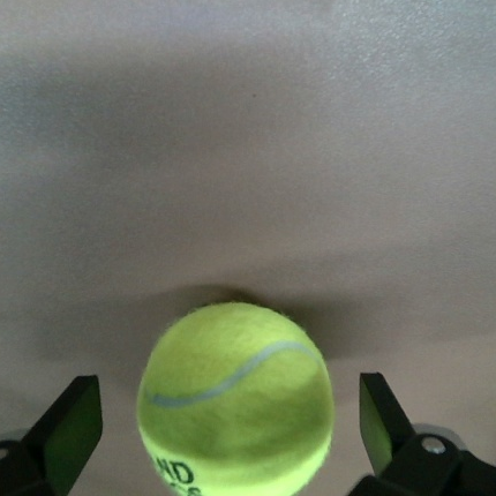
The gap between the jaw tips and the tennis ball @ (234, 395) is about 0.033 meters.
